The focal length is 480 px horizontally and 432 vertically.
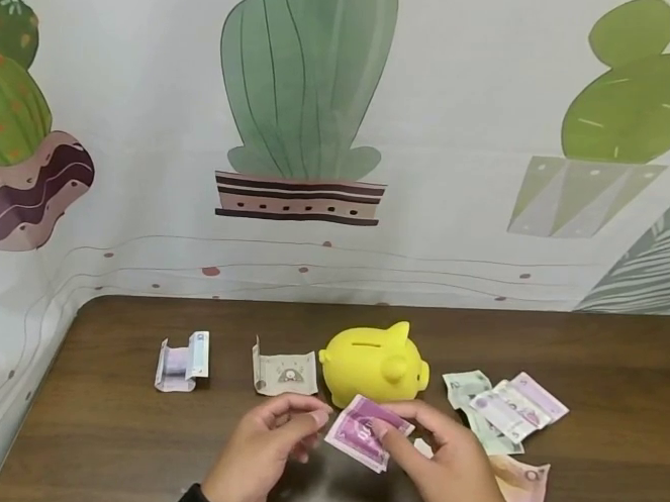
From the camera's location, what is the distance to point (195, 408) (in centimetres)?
57.5

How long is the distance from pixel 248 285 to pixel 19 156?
34.7 centimetres

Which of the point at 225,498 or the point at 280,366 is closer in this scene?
the point at 225,498

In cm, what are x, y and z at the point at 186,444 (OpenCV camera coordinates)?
(-17.0, 24.7, 54.0)

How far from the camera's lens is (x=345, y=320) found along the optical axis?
27.71 inches

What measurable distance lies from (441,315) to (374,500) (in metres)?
0.30

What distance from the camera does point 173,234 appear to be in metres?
0.59

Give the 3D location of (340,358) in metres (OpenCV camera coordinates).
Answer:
(0.005, 0.134, 0.554)

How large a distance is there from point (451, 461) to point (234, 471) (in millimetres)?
177

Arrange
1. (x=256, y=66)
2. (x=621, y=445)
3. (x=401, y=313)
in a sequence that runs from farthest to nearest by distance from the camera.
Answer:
(x=401, y=313) → (x=621, y=445) → (x=256, y=66)

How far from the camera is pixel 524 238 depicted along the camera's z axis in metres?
0.61

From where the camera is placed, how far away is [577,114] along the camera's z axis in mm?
480

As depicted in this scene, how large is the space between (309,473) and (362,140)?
1.323 ft

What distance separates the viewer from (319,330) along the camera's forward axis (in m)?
0.68

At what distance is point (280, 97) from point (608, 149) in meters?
0.32

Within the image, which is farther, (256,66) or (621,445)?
(621,445)

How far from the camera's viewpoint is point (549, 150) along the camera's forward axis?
51.2cm

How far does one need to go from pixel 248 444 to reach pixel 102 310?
0.41 m

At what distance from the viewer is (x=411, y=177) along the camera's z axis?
53.5 centimetres

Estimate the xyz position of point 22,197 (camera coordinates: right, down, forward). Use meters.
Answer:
(-0.315, -0.061, 0.447)

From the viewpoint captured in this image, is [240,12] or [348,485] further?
[348,485]

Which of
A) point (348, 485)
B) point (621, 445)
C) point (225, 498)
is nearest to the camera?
point (225, 498)

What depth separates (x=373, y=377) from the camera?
538mm
